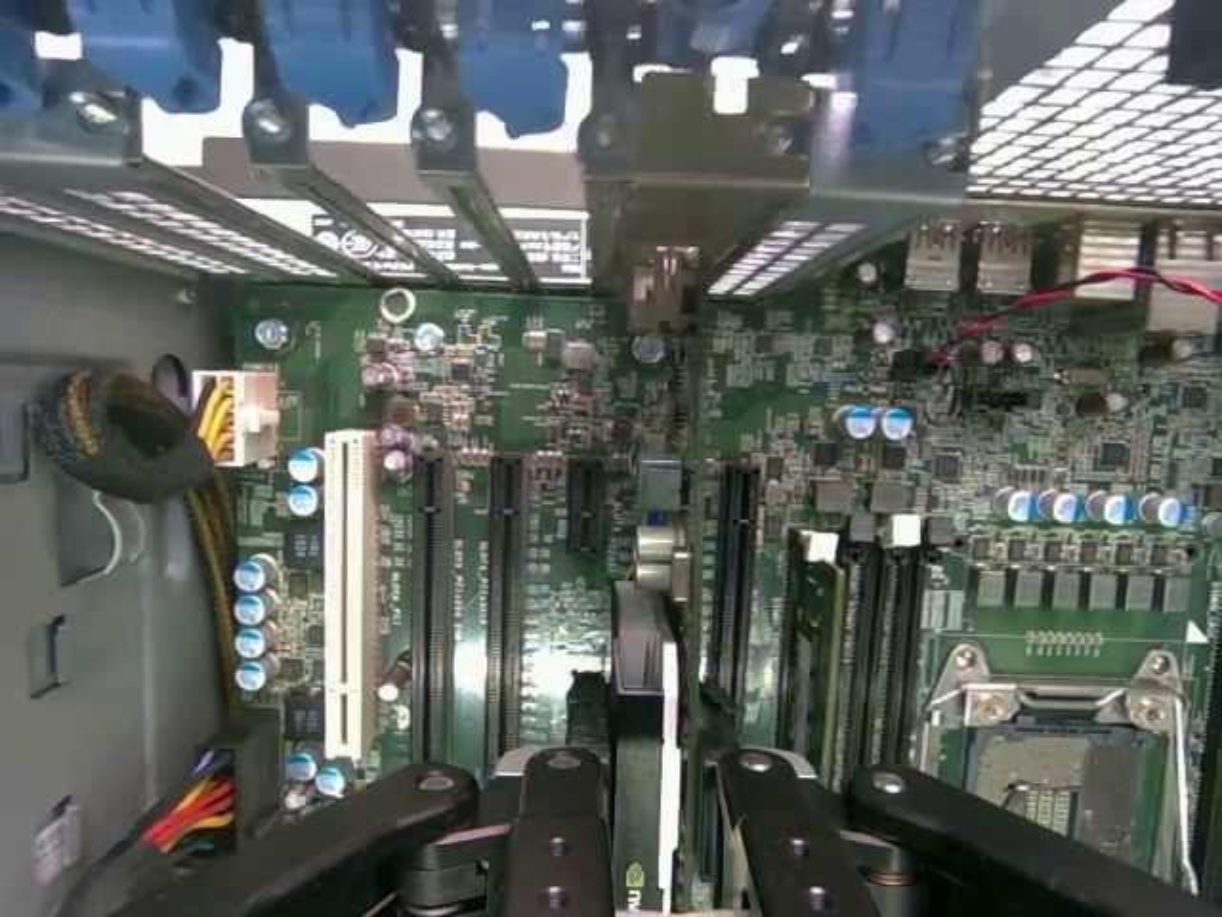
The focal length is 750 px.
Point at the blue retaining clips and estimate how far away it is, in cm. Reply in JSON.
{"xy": [512, 58], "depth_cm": 7.8}
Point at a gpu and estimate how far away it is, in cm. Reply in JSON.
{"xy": [644, 734], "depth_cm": 13.6}
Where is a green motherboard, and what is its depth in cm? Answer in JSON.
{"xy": [556, 612], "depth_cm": 20.7}
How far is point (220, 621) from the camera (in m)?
0.203
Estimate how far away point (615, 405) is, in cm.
20.2
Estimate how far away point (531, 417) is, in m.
0.202
